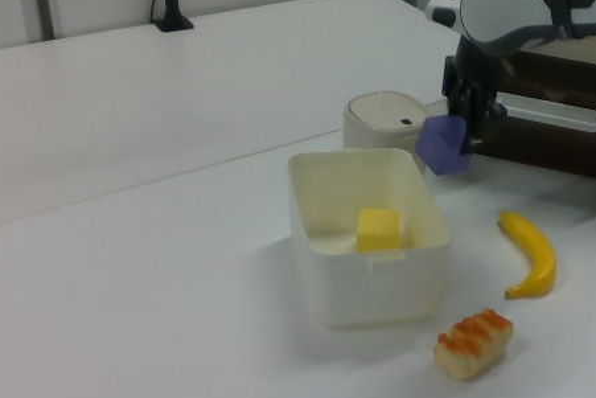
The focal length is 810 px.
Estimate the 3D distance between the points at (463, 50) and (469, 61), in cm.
1.7
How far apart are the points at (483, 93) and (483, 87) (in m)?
0.007
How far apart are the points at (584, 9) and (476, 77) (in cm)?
28.5
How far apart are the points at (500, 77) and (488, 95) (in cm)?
2.9
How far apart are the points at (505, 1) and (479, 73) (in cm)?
21.3
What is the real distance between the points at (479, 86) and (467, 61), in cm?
4.5
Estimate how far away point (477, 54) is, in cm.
102.3
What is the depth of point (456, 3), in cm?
100.7
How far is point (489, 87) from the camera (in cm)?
105.2
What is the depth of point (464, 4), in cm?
87.2
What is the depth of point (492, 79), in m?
1.044
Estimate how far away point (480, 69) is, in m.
1.034
